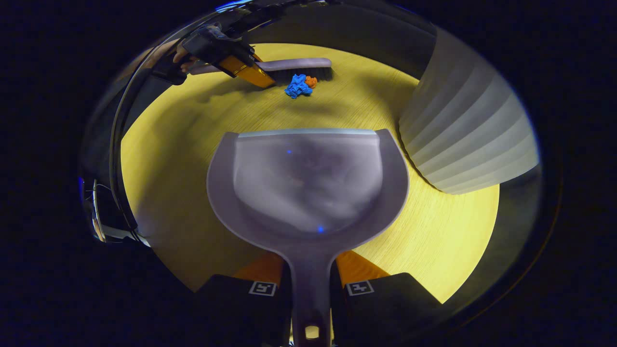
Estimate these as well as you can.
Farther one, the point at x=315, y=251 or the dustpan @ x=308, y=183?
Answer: the dustpan @ x=308, y=183
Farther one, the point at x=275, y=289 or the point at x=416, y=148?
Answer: the point at x=416, y=148
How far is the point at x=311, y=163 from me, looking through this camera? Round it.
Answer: 6 inches
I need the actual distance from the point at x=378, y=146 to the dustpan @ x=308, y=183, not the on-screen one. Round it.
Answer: 4 inches
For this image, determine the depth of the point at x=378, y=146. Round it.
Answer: 6 inches
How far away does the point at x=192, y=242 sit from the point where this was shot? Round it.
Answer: 6 inches
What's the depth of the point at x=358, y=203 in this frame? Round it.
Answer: 6 inches
